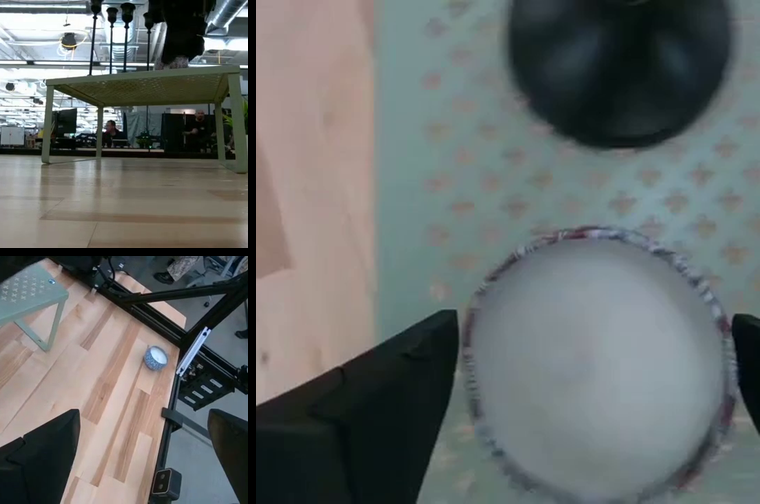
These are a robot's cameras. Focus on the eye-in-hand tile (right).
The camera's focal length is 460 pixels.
Identify whichever of the surface at (290,170) and the surface at (497,384) lies farther from the camera.
(a) the surface at (497,384) (b) the surface at (290,170)
(b) the surface at (290,170)
Find out if the white tealight candle at pixel (594,367) is farther than 8.2 inches from the camera
(a) Yes (b) No
(b) No
Check which of the surface at (647,143) and the surface at (533,457) is farther from the camera.
(a) the surface at (647,143) (b) the surface at (533,457)
(a) the surface at (647,143)
The surface at (750,266) from the white tealight candle at pixel (594,367), distance?
(a) 4.0 inches (b) 2.7 inches (c) 9.3 inches (d) 6.1 inches
(b) 2.7 inches
Report the point-to-point distance between the surface at (290,170) and the surface at (688,158).
(a) 19.2 inches (b) 10.5 inches
(b) 10.5 inches
distance camera the surface at (688,158)
(a) 5.2 inches (b) 3.2 inches
(a) 5.2 inches
What's the z-distance of the surface at (750,266) from the camera?
(a) 5.0 inches (b) 2.9 inches
(a) 5.0 inches
Estimate depth: the surface at (637,444).
(a) 1.9 inches (b) 3.5 inches
(b) 3.5 inches
